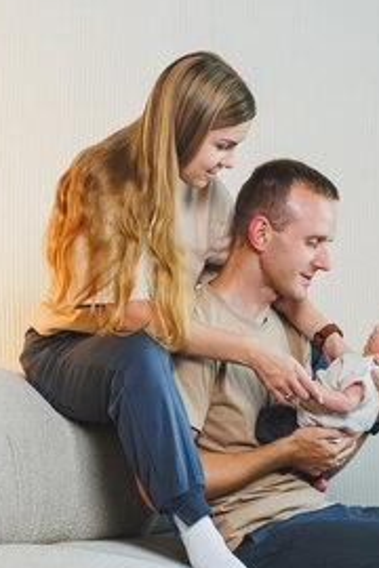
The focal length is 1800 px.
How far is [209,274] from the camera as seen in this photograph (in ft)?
10.1

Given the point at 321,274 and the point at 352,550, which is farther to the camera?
the point at 321,274

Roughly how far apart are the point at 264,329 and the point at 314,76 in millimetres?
866

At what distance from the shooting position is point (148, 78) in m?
3.51

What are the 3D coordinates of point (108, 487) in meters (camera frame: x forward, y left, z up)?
(2.94, 0.13, -0.33)

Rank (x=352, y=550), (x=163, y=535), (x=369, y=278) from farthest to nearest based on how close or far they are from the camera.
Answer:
(x=369, y=278) → (x=163, y=535) → (x=352, y=550)

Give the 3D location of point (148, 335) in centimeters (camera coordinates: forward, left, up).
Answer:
(272, 6, -8)

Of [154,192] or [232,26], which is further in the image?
[232,26]

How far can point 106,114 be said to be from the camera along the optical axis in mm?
3492

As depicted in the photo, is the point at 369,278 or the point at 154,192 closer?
the point at 154,192

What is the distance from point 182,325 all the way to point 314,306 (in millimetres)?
655

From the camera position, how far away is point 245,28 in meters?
3.58

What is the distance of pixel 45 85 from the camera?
11.4 ft

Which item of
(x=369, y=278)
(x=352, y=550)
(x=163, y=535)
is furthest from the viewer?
(x=369, y=278)

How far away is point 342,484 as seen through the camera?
3.64 metres

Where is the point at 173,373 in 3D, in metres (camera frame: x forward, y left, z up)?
(2.74, 0.02, -0.14)

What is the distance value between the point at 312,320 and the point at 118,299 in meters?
0.39

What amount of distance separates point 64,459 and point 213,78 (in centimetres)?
65

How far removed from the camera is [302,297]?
2933 millimetres

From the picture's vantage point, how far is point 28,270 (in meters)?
3.47

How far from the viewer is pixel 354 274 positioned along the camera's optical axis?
3625mm

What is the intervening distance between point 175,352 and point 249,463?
8.2 inches
